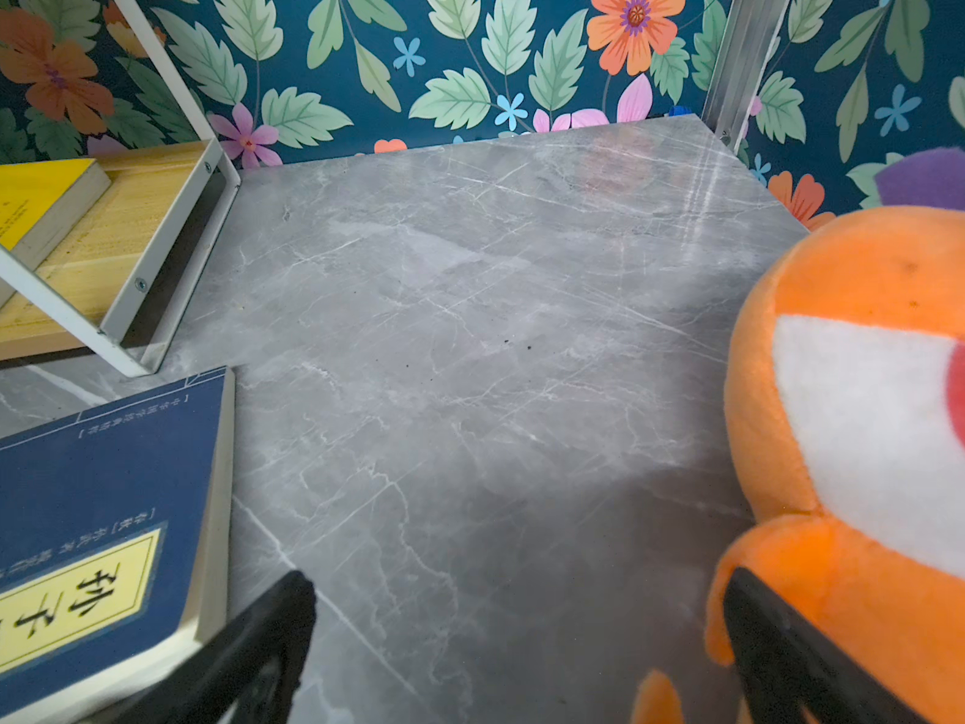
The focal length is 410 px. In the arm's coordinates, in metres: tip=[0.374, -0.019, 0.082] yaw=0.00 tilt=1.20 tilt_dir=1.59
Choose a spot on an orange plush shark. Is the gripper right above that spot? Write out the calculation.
Orange plush shark: at (891, 445)
Where the gripper would land: (522, 648)
Error right in the picture ≈ 0.095 m
Error up in the picture ≈ 0.026 m
Picture right, in the arm's axes = (cos(yaw), sin(yaw)) = (cos(0.00), sin(0.00)) = (1.000, 0.000)
Picture up, in the arm's axes = (-sin(yaw), cos(yaw)) = (0.000, 1.000)
Move = error right · picture right + error up · picture up = 0.095 · (1.000, 0.000) + 0.026 · (0.000, 1.000) = (0.095, 0.026) m
Goal = tip + move = (0.374, -0.019) + (0.095, 0.026) = (0.469, 0.007) m
Distance to move = √(0.095² + 0.026²) = 0.098 m
Lined up (within 0.02 m)? 0.098 ≥ 0.02, so no
